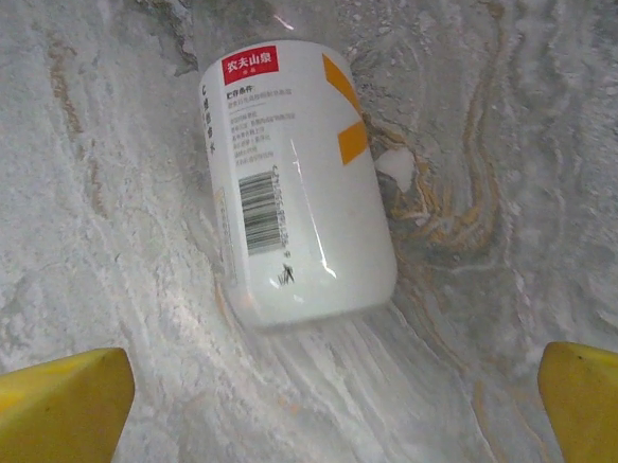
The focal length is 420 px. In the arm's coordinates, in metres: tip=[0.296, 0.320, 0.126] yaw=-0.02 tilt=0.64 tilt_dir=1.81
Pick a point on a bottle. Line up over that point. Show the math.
Bottle: at (307, 251)
Where the gripper would land: (378, 320)
Offset right in the image ≈ -0.017 m
Offset up in the image ≈ 0.029 m
Image right, in the arm's axes = (cos(yaw), sin(yaw)) = (cos(-0.02), sin(-0.02)) = (1.000, -0.020)
Image up, in the arm's axes = (-sin(yaw), cos(yaw)) = (0.020, 1.000)
Move = offset right × image right + offset up × image up = -0.017 × (1.000, -0.020) + 0.029 × (0.020, 1.000) = (-0.016, 0.029) m
New position = tip + move = (0.296, 0.320) + (-0.016, 0.029) = (0.280, 0.349) m
Length of the move = √((-0.016)² + 0.029²) = 0.033 m
Lined up to begin with (within 0.02 m)? 0.033 ≥ 0.02, so no
